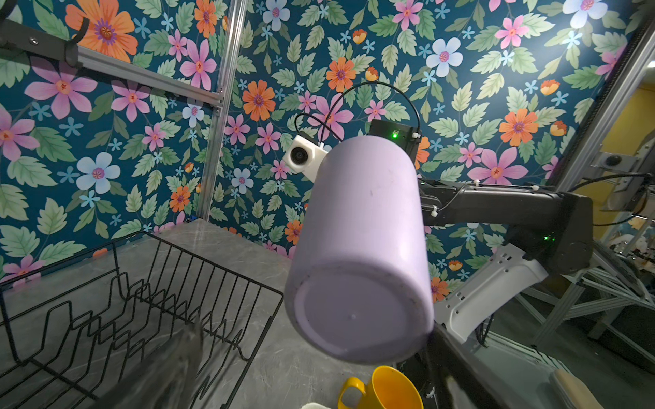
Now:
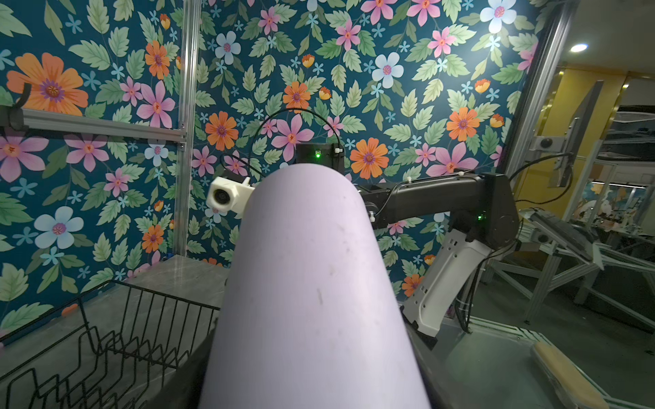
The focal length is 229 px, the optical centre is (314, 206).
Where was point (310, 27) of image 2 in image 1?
[367, 0]
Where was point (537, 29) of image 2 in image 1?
[629, 29]
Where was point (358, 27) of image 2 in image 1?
[420, 5]
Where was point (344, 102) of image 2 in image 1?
[391, 86]
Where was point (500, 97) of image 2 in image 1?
[568, 102]
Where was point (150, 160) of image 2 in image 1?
[187, 119]
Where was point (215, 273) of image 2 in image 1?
[235, 242]
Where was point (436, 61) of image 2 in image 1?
[502, 53]
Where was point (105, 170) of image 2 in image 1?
[145, 123]
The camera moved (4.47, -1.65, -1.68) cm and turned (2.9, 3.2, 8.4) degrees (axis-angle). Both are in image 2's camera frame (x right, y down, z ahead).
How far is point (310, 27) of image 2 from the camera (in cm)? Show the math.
Same point in image 1: (367, 0)
Lens distortion: small, but non-square pixels can throw off triangulation
Estimated depth ≈ 66.9 cm
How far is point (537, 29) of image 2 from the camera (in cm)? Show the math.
Same point in image 1: (629, 29)
Lens distortion: small, but non-square pixels can throw off triangulation
Estimated depth ≈ 60.0 cm
